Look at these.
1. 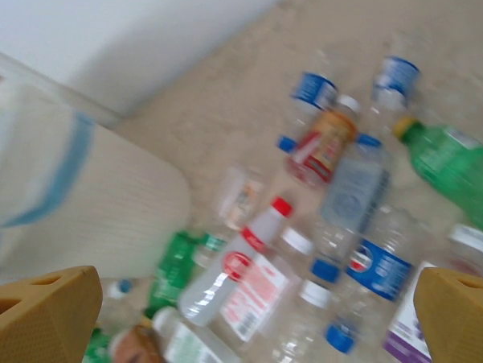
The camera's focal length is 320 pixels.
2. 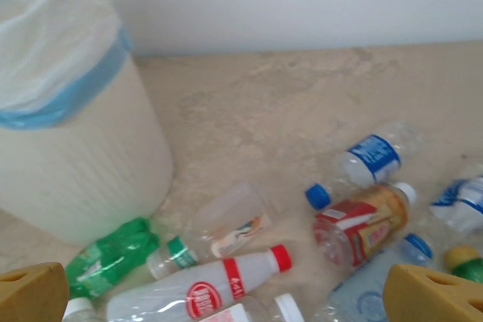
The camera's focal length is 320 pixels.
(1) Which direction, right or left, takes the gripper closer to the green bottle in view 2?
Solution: Left
